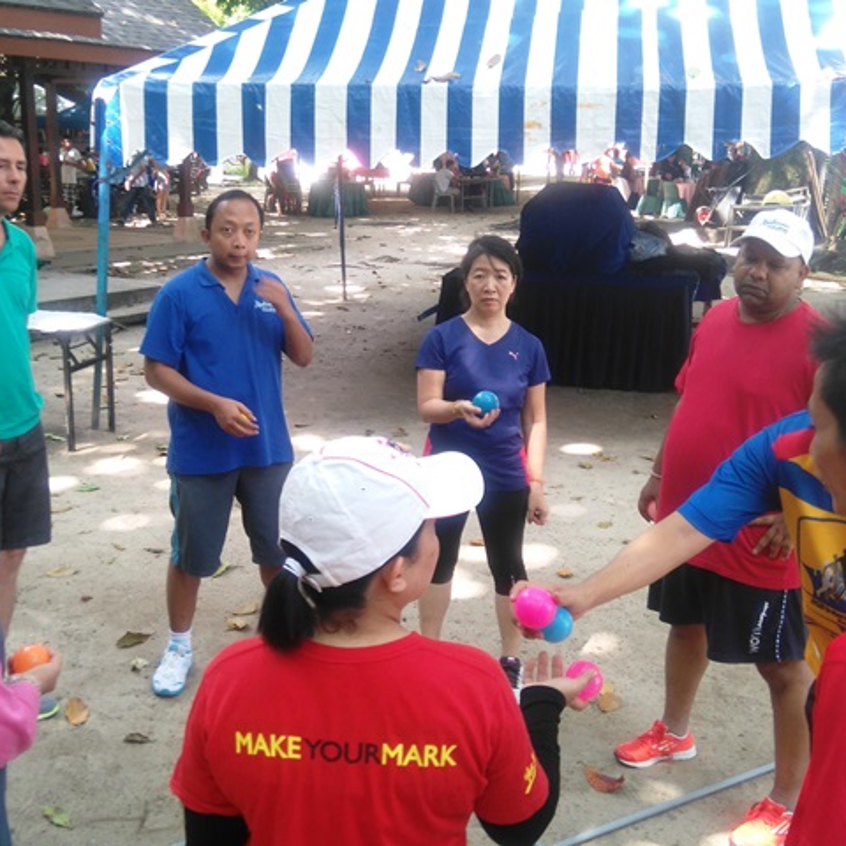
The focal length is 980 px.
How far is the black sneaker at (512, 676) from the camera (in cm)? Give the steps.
Edge pixels: (500, 658), (518, 697)
Physical size across the line of sight: about 15.5 cm
Size in the image = sqrt((518 - 500)^2 + (697 - 658)^2) = 43 px
Depth = focal length * physical size / size in the image = 980 * 15.5 / 43 = 353.3 cm
